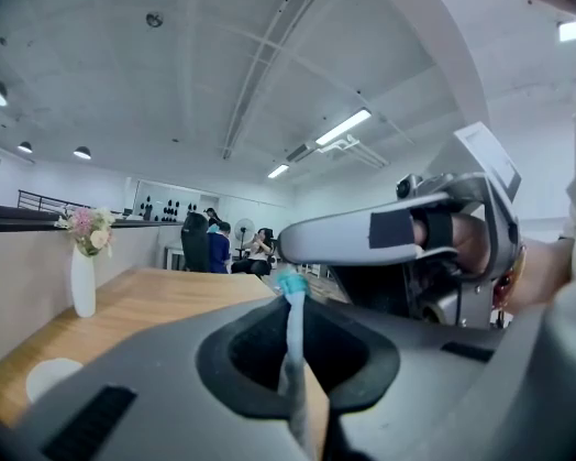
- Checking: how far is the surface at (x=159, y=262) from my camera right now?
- 1469 mm
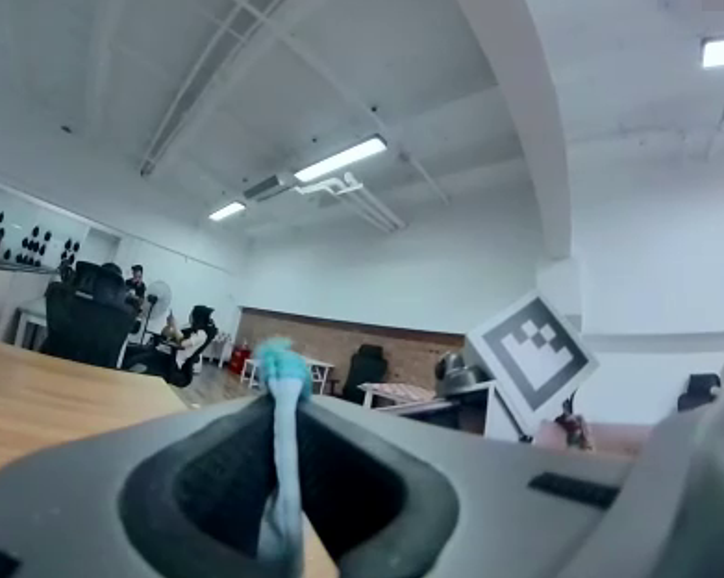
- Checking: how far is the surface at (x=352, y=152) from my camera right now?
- 2565 mm
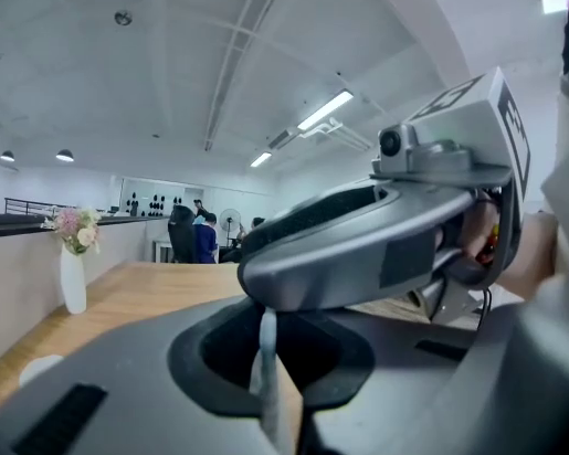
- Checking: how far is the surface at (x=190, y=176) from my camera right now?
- 4659 mm
